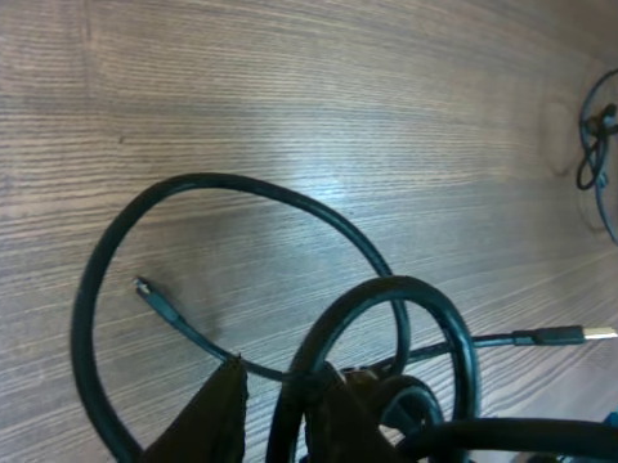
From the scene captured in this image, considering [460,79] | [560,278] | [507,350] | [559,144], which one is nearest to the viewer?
[460,79]

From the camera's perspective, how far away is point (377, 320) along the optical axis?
1.044ft

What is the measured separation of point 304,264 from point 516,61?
30.9 cm

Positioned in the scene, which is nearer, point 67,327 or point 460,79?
point 67,327

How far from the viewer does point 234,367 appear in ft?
0.28

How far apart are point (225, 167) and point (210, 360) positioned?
0.11 meters

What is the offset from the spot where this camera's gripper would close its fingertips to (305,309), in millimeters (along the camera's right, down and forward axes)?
(5, 17, 178)

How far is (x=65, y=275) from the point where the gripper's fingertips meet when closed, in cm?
13.6

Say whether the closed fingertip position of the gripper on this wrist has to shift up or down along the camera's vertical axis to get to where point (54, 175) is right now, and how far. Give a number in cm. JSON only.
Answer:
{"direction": "up", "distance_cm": 5.9}

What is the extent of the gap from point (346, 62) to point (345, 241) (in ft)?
0.39

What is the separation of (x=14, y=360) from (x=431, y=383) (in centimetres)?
31.6

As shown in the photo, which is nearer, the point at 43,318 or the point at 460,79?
the point at 43,318

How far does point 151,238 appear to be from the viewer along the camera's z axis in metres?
0.20

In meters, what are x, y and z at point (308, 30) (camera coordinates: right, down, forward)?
(-0.001, -0.123, 0.255)

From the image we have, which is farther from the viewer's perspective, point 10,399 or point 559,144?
point 559,144

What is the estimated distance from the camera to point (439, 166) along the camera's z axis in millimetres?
349

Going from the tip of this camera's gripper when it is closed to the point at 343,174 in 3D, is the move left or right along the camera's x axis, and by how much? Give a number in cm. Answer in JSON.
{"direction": "right", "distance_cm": 2.9}

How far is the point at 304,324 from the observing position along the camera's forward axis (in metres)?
0.27

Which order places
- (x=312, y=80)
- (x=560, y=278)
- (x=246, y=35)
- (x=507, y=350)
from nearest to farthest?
1. (x=246, y=35)
2. (x=312, y=80)
3. (x=507, y=350)
4. (x=560, y=278)

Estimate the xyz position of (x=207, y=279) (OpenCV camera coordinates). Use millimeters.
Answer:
(-56, 26, 226)

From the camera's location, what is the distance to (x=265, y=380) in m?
0.26

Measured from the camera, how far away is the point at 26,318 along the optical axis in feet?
0.57

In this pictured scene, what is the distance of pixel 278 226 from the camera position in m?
0.25

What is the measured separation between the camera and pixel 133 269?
200mm

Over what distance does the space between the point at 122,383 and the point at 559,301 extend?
517 millimetres

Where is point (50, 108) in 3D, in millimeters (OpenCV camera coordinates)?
(-112, -53, 172)

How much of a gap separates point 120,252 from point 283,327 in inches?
4.42
